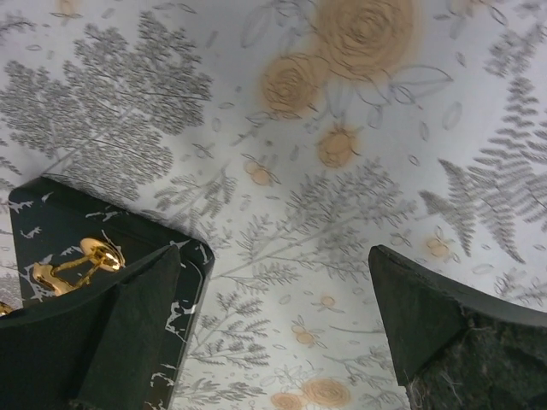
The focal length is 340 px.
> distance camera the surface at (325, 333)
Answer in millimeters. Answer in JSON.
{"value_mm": 241}
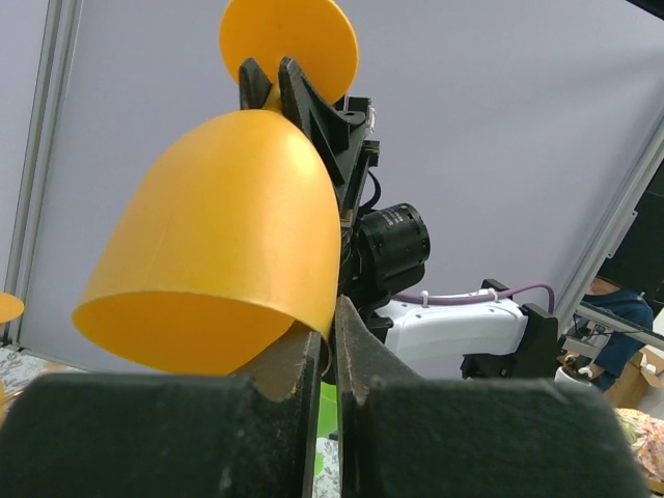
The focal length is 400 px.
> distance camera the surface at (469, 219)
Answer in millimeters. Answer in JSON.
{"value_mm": 782}
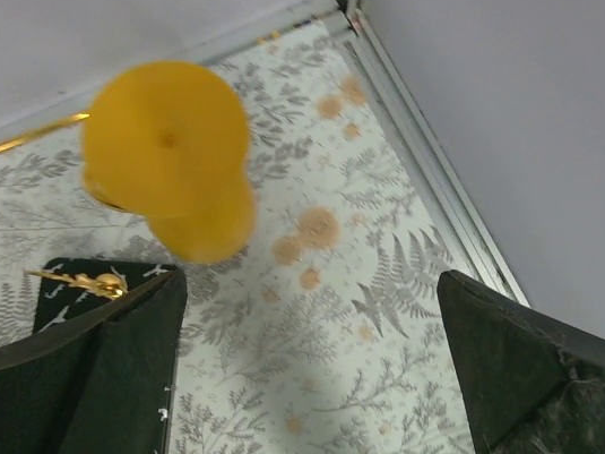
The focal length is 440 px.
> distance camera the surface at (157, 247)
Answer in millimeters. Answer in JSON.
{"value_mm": 473}
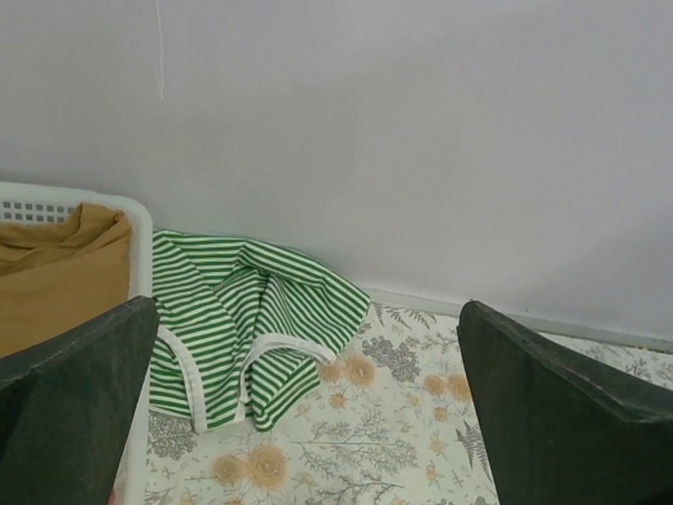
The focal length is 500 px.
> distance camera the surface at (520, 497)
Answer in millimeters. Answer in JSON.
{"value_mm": 108}
